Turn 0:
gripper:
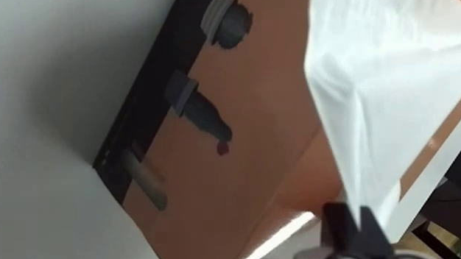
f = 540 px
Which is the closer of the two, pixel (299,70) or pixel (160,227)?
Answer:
pixel (299,70)
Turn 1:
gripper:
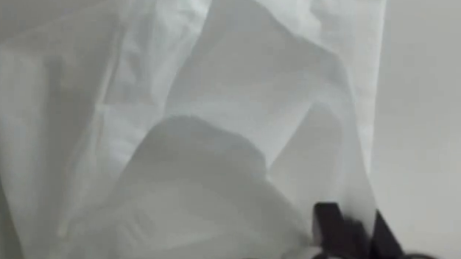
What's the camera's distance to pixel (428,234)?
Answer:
26.9 cm
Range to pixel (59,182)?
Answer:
20.7 cm
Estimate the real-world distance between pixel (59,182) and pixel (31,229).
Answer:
2.4 cm
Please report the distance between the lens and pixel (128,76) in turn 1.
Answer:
19.8 cm
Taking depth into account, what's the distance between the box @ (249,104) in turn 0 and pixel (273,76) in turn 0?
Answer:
1.7 cm
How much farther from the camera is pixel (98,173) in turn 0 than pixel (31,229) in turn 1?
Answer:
10.9 cm
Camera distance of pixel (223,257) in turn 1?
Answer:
20.0 cm
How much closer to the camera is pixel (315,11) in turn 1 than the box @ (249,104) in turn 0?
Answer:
4.1 cm
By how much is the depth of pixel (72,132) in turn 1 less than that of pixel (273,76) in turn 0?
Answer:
3.8 cm
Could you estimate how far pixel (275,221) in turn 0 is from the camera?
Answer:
23.8 cm
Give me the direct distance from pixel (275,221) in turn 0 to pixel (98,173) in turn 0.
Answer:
12.9 cm
